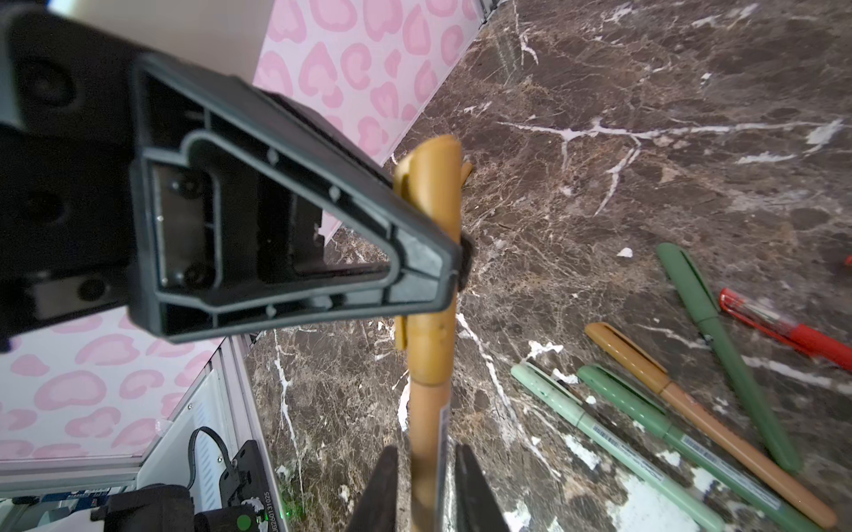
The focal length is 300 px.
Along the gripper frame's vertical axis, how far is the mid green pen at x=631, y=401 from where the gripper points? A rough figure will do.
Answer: 8 centimeters down.
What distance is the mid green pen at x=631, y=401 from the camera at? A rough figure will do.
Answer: 20 centimeters.
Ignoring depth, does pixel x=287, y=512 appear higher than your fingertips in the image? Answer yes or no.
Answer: No.
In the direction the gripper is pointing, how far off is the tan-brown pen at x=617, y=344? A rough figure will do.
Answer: 11 centimeters.
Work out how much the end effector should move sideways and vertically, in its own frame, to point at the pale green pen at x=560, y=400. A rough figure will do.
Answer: 11 centimeters right / 10 centimeters down.
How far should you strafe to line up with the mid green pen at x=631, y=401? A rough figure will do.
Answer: 14 centimeters right.
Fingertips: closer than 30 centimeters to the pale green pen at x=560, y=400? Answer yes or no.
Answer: Yes.
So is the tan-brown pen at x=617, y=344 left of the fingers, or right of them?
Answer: Right.
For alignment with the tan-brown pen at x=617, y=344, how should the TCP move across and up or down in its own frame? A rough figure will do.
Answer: 14 centimeters right / 6 centimeters down.
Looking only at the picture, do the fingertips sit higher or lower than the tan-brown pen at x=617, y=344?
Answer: Lower.
